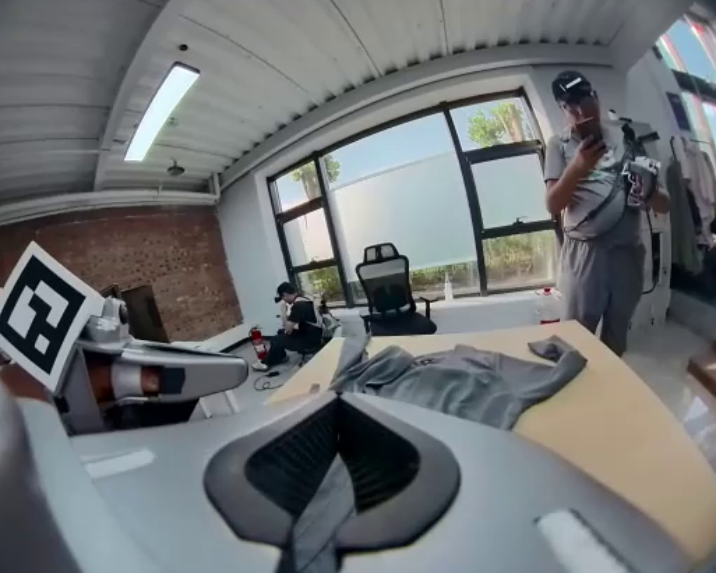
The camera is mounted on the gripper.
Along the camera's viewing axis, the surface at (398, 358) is 0.60m out.
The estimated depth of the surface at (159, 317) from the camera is 0.94m.
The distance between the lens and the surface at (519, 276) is 1.97m.
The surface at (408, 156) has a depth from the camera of 2.13m.
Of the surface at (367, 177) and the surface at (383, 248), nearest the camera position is the surface at (383, 248).
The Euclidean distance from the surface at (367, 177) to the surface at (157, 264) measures 3.01m.
